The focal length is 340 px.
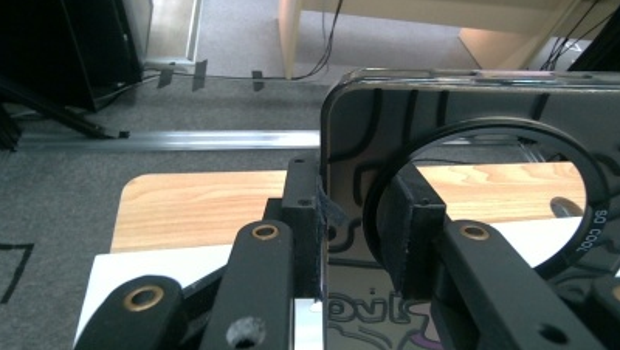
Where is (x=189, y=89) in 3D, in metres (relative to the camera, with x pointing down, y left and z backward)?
(-0.376, 0.525, -1.475)

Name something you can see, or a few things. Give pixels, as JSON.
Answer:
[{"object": "black ring", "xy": [582, 223]}]

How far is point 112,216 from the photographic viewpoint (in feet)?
3.452

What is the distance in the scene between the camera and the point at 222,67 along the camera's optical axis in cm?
160.8

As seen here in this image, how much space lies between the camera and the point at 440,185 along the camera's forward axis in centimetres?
43.9

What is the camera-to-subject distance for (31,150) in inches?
45.37

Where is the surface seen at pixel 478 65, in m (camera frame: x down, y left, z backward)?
(-0.645, -0.994, -1.971)

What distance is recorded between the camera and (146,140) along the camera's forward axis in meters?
1.251

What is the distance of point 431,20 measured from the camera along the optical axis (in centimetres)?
142.5

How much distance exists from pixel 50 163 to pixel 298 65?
1.107 meters

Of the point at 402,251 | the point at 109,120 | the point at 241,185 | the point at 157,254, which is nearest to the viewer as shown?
the point at 402,251

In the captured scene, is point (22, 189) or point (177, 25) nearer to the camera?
point (22, 189)

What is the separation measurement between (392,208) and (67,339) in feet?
3.468

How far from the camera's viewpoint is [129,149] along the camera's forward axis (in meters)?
1.218

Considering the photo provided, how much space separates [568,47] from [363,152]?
2139mm

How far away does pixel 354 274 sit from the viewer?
0.097 meters

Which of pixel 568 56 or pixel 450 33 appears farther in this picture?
pixel 450 33

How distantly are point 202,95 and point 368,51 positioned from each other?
37.85 inches
